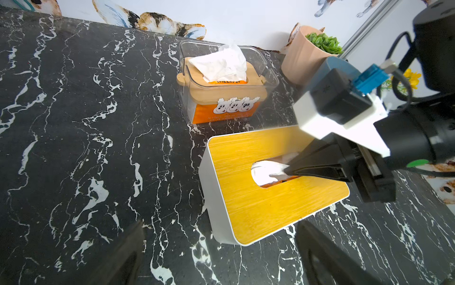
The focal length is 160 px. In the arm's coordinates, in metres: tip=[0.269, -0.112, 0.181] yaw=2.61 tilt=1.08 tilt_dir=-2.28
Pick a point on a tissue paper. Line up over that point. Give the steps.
Tissue paper: at (221, 65)
Where the gripper would land: (185, 243)
Gap right in the image ≈ 0.018 m
Gap up in the image ≈ 0.244 m
Image right, in the arm's axes = (cos(yaw), sin(yaw)) = (cos(2.61), sin(2.61)) = (-0.862, 0.507)
Image up, in the arm's axes = (-sin(yaw), cos(yaw)) = (-0.507, -0.862)
Move = gap right × image right + gap up × image up = 0.018 × (-0.862, 0.507) + 0.244 × (-0.507, -0.862) = (-0.139, -0.201) m
Goal = tip + move = (0.269, -0.112) + (-0.139, -0.201) = (0.130, -0.313) m
Distance to move = √((-0.139)² + (-0.201)²) = 0.244 m
Already lined up (within 0.02 m)? 0.244 ≥ 0.02, so no
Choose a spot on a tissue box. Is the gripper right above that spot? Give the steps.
Tissue box: at (212, 101)
Where the gripper would land: (185, 243)
Gap right in the image ≈ 0.012 m
Gap up in the image ≈ 0.196 m
Image right, in the arm's axes = (cos(yaw), sin(yaw)) = (cos(2.61), sin(2.61)) = (-0.862, 0.507)
Image up, in the arm's axes = (-sin(yaw), cos(yaw)) = (-0.507, -0.862)
Move = gap right × image right + gap up × image up = 0.012 × (-0.862, 0.507) + 0.196 × (-0.507, -0.862) = (-0.110, -0.163) m
Goal = tip + move = (0.269, -0.112) + (-0.110, -0.163) = (0.159, -0.275) m
Distance to move = √((-0.110)² + (-0.163)²) = 0.197 m
Lined up (within 0.02 m)? 0.197 ≥ 0.02, so no
